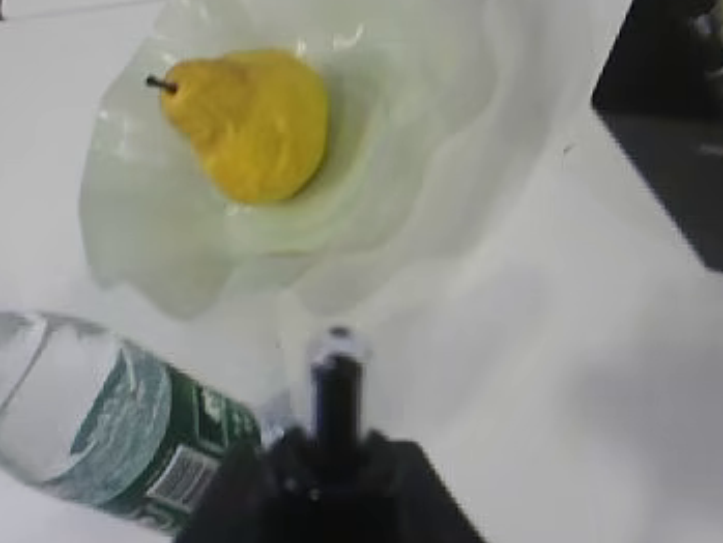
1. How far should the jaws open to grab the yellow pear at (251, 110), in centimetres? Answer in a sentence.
The width across the yellow pear at (251, 110) works out to 6.9cm.
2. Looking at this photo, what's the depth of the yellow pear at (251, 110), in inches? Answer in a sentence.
The distance between the lens and the yellow pear at (251, 110) is 18.1in.
